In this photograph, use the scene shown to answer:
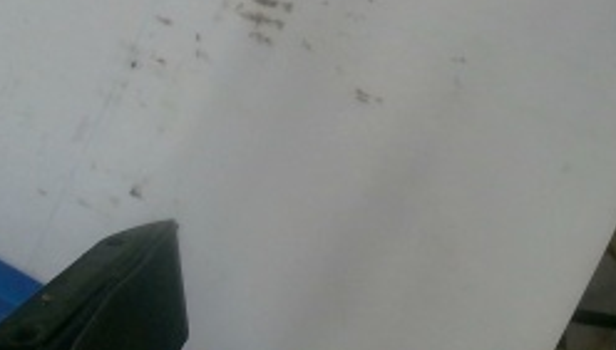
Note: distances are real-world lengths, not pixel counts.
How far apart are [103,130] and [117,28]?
0.203 feet

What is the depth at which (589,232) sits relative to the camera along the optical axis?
0.289m

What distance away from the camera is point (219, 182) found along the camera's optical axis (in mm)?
321

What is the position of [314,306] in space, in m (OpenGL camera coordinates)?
(0.004, -0.076, -0.308)

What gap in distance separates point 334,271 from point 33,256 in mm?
181

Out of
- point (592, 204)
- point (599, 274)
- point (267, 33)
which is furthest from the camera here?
point (599, 274)

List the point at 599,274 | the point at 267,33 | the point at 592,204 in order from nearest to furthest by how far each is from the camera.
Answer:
the point at 592,204, the point at 267,33, the point at 599,274

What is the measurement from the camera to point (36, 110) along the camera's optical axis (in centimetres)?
34.1

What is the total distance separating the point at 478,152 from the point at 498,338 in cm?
10.7

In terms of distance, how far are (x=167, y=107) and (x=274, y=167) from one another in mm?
73

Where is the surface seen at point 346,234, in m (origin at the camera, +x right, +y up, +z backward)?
(0.023, -0.035, -0.309)

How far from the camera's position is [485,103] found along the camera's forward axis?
0.303m

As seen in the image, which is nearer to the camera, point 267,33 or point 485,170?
point 485,170

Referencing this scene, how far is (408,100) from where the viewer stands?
30.9cm

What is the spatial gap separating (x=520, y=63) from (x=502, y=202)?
8.0 cm

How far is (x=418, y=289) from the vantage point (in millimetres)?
300

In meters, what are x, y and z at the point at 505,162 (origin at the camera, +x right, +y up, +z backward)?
(0.113, 0.007, -0.298)

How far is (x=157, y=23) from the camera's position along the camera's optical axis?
33.5cm

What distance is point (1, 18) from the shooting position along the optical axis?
1.147 feet

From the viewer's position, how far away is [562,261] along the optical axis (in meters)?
0.290

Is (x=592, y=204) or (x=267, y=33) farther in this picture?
(x=267, y=33)

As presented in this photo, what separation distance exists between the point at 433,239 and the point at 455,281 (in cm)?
2.7

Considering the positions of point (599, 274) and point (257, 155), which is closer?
point (257, 155)
